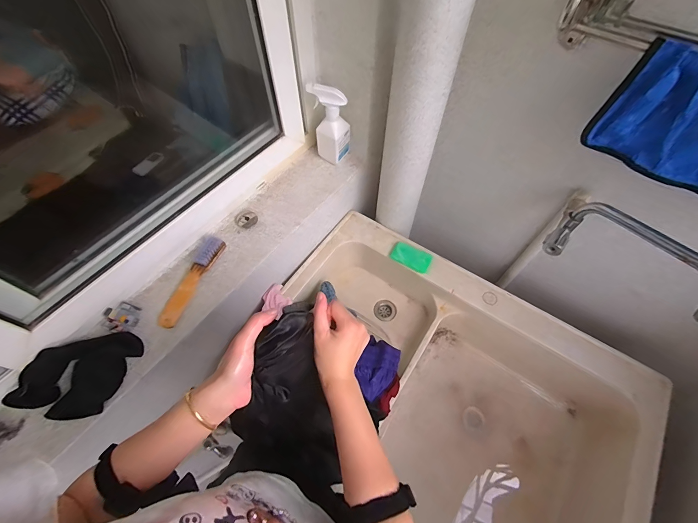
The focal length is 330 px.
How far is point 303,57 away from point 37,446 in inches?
33.10

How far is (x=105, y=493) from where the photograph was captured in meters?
0.36

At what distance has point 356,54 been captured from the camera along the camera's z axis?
0.65 m

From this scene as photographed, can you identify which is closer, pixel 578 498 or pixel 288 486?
pixel 288 486

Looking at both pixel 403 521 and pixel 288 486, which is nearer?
pixel 403 521

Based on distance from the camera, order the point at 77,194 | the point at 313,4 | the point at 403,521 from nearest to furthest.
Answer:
1. the point at 403,521
2. the point at 313,4
3. the point at 77,194

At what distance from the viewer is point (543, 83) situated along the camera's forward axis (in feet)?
1.81

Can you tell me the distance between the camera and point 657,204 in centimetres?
57.5

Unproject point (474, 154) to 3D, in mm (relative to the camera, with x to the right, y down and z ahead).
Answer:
(284, -243, 734)

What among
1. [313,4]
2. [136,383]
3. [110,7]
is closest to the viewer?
[136,383]

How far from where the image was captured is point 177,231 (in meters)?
0.64

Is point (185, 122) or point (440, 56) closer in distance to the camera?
point (440, 56)

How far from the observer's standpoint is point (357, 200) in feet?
3.03

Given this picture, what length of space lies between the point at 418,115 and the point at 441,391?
2.267 feet

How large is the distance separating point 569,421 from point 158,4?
5.681ft

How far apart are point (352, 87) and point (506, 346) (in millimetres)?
727

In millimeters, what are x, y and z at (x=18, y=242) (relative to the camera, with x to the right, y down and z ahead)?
(-1391, -80, 1368)

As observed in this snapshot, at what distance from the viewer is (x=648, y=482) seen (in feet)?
2.01

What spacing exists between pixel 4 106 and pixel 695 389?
2.44m

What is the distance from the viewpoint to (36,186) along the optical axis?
4.339 ft

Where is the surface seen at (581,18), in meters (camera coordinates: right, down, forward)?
(0.315, -0.329, 0.440)

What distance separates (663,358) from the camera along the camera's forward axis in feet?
2.51

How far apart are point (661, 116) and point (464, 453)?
2.601 ft
